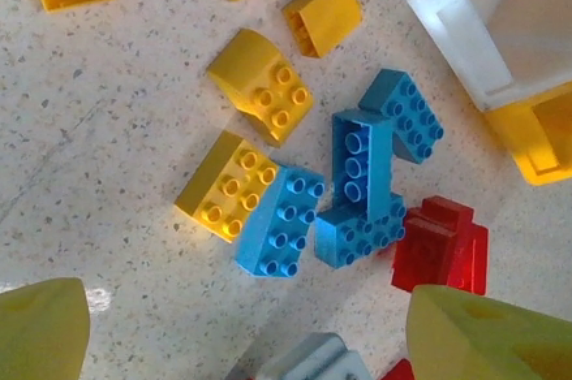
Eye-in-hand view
Operator: Does nudging the yellow brick located at (235,175) on its right side, as the camera sees it, move it closer or farther, relative to the studded blue brick located at (394,98)?
Robot: Farther.
Operator: Trimming a strip off just one side edge, which side, left or right, would you crop to cut out the studded blue brick located at (394,98) but keep the yellow brick located at (235,175)?
Robot: Right.
